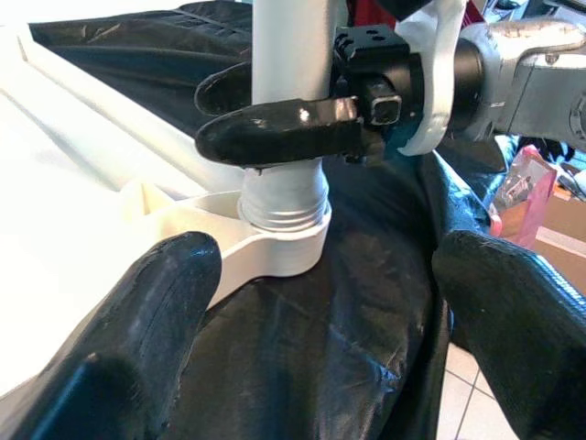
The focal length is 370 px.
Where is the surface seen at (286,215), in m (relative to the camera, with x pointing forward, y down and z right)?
(0.182, -0.001, -0.005)

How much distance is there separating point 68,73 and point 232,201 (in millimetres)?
226

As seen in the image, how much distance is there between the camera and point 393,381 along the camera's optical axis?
0.555 feet

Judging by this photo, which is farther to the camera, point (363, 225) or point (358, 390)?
point (363, 225)

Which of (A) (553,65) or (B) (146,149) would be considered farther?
(B) (146,149)

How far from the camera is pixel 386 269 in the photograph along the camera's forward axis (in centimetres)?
21.3

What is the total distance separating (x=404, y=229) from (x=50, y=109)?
11.44 inches

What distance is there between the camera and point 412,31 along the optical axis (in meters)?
0.153

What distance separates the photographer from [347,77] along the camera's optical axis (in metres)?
0.154

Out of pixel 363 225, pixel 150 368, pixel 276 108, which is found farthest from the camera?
pixel 363 225

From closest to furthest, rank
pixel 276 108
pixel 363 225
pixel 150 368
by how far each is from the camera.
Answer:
pixel 150 368, pixel 276 108, pixel 363 225

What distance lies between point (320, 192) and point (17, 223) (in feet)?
0.583

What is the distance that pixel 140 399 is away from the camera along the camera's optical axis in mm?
60

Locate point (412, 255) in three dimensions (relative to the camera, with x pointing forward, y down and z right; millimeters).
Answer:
(219, 22, 68)

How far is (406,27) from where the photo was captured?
155mm

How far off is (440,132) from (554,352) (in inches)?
4.65

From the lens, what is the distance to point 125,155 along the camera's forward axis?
0.851ft

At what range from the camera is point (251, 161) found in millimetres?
148

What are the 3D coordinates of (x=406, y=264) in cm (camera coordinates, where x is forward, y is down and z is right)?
(21.4, 2.7, 6.3)

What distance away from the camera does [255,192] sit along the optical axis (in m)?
0.181

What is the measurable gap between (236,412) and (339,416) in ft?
0.138

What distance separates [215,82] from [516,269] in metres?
0.170

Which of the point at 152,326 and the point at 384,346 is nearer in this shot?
the point at 152,326
